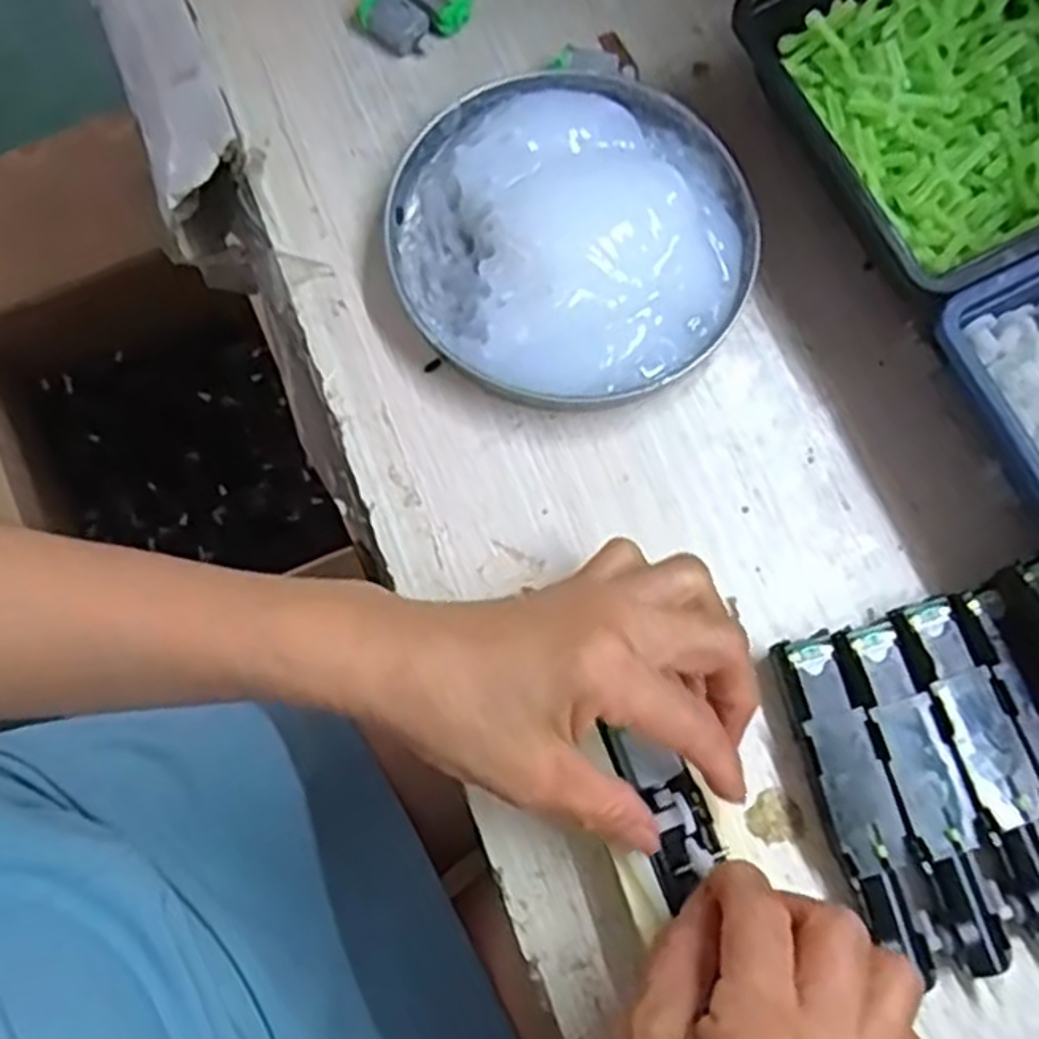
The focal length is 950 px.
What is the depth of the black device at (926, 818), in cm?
33.5
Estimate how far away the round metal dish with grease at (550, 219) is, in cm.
38.0
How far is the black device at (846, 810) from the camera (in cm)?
33.2
